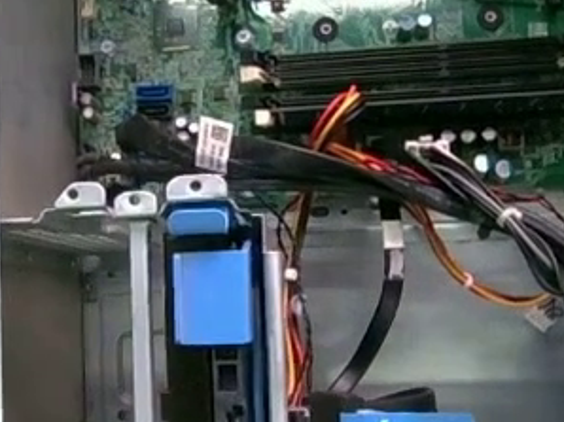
true distance the spot at <264, 235> to the spot at <523, 192>: 17.2 cm.
d(the spot at <195, 322>, the spot at <318, 320>): 16.0 cm.
the spot at <212, 245> depth value: 21.3 cm.
d(the spot at <212, 245>, the spot at <35, 89>): 13.1 cm.
nearer item, the spot at <264, 235> vs the spot at <97, 298>: The spot at <264, 235>.
measured depth of the spot at <35, 89>: 29.9 cm.
camera depth of the spot at <195, 322>: 20.8 cm.
viewer distance to the spot at <523, 192>: 35.2 cm.
